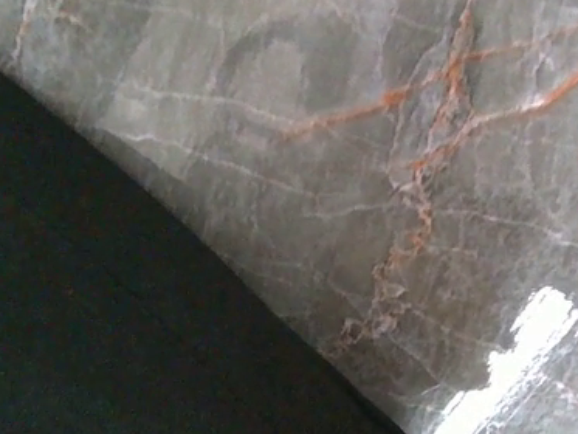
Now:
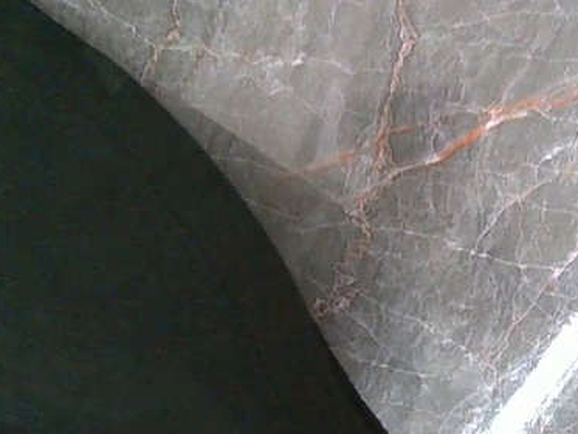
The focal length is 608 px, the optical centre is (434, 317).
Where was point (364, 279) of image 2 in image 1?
[420, 289]
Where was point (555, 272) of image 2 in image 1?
out of view
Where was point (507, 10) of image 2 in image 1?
out of view
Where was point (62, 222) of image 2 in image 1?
out of view
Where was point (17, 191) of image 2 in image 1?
out of view
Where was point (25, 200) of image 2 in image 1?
out of view
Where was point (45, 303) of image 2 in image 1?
out of view
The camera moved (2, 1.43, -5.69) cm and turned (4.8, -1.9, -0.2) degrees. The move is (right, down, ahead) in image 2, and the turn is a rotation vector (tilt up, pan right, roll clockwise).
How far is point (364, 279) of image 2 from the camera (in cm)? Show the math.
Same point in image 1: (420, 289)
Lens distortion: small
Corrected for the turn = (420, 289) rotated by (-4.8, 1.9, 0.2) degrees = (440, 340)
Shift in x = 440 − 364 = 76 px
Pixels from centre = 440 − 434 = 6 px
Depth = (focal length × move right − pixels from centre × move ahead) / shift = (608 × 2 − 6 × (-5.69)) / 76 = (1216 − (-34.14)) / 76 = 1250.14 / 76 = 16.4 cm
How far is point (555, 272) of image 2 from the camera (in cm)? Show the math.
Same point in image 1: out of view, so can't triangulate
Depth ≈ 16.7 cm
